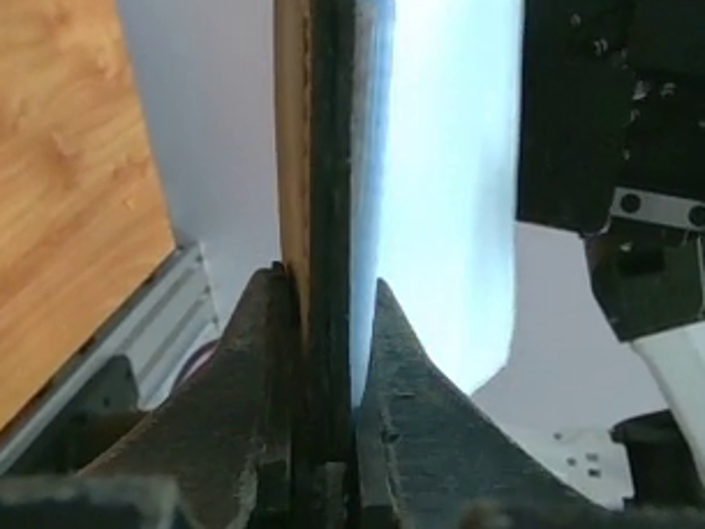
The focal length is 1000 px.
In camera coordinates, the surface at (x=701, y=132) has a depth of 29 centimeters.
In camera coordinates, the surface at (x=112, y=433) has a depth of 61 centimeters.
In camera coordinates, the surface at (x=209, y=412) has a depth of 9 centimeters.
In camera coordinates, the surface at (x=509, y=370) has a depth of 86 centimeters.
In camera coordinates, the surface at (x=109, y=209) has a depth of 71 centimeters.
